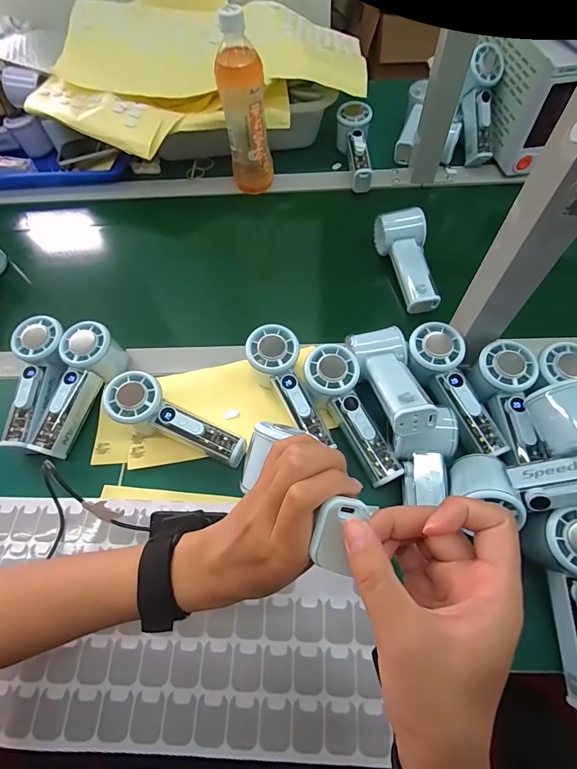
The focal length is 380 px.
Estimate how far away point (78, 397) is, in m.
0.420
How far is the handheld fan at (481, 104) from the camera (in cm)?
60.0
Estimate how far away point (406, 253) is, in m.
0.489
